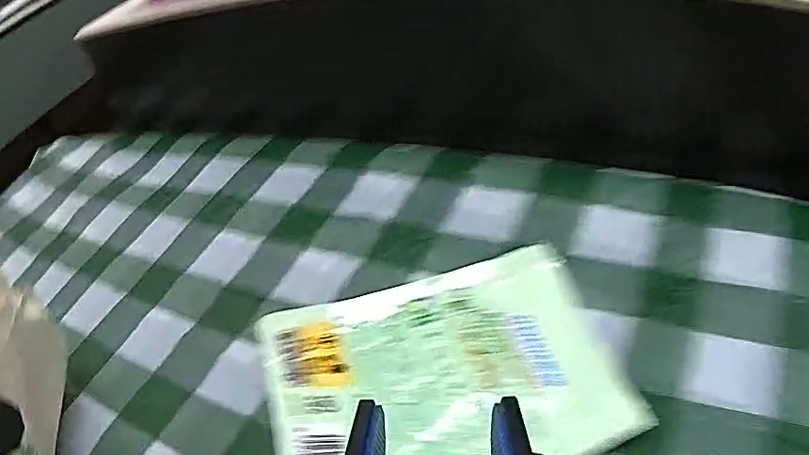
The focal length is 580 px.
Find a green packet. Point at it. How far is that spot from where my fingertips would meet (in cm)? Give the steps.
Where the fingertips would meet: at (439, 438), depth ≈ 12.9 cm
Green packet: at (436, 368), depth ≈ 20.8 cm
Ahead = object depth - fingertip depth = 20.8 - 12.9 = 7.9 cm
Right of the fingertips ≈ 0.0 cm
Down from the fingertips ≈ -0.4 cm
Total distance = sqrt(ahead^2 + right^2 + down^2) = sqrt(7.9^2 + 0.0^2 + (-0.4)^2) = 7.9 cm
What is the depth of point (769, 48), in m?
0.196
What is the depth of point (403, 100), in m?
0.300
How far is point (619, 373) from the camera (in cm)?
19.3
